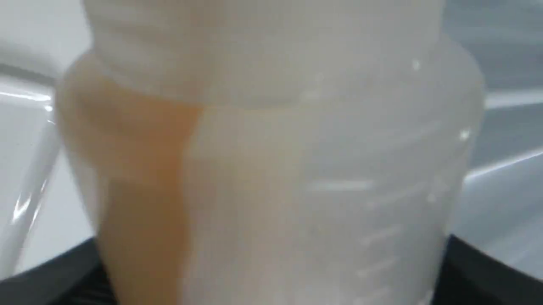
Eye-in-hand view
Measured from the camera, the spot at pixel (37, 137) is 0.299 m away.
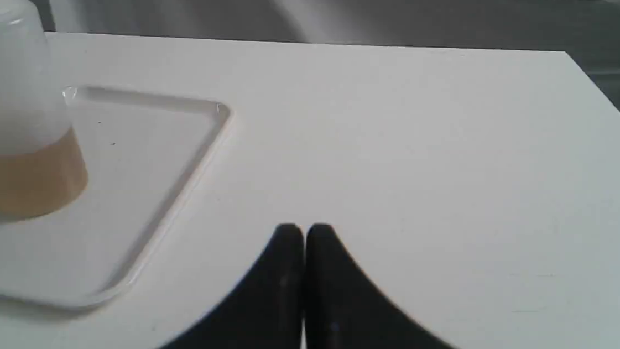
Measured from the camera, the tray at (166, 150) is 0.452 m away.
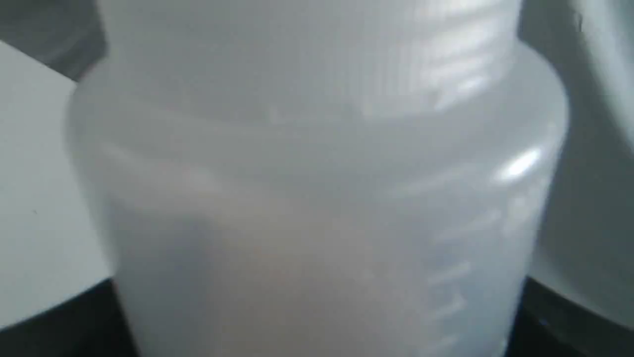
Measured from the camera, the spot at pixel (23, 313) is 0.319 m away.
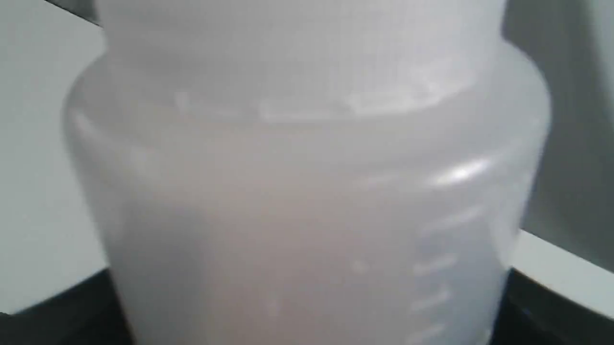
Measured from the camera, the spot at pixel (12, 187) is 0.427 m away.
